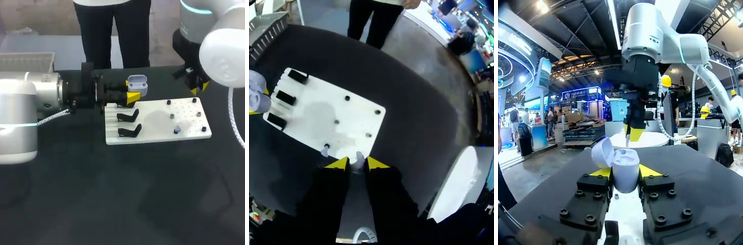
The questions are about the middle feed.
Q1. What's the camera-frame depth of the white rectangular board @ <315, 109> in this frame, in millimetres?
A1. about 221 millimetres

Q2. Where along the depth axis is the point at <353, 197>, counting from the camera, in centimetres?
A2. about 23.9 centimetres

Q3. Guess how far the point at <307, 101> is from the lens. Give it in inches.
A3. about 8.5 inches

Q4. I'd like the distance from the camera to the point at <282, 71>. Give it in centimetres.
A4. about 19.7 centimetres

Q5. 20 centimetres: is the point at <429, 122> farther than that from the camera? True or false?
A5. true

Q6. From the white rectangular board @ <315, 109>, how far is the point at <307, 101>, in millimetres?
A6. about 28 millimetres

